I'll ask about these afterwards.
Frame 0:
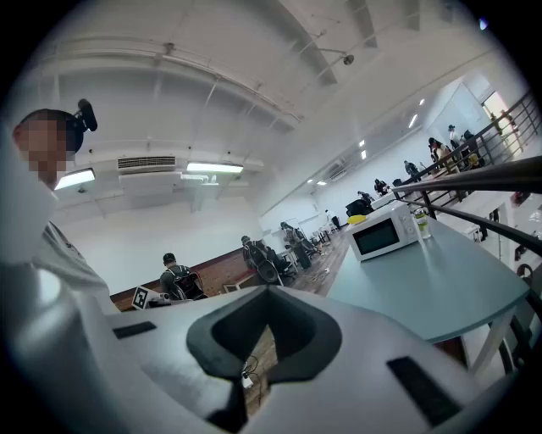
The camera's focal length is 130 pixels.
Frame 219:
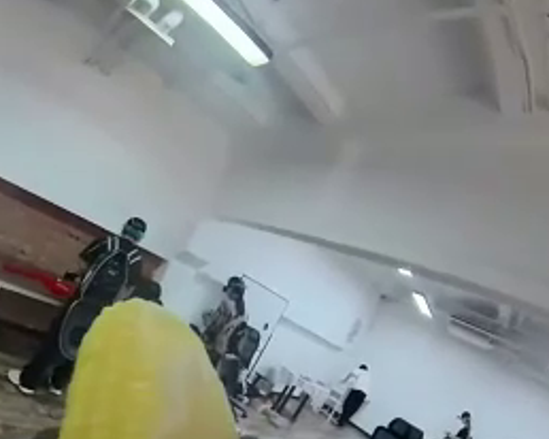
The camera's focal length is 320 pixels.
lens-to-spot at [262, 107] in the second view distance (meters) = 3.42
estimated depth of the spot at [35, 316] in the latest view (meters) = 2.46
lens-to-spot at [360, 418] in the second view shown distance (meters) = 5.73
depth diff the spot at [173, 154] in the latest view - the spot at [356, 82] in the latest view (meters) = 0.59
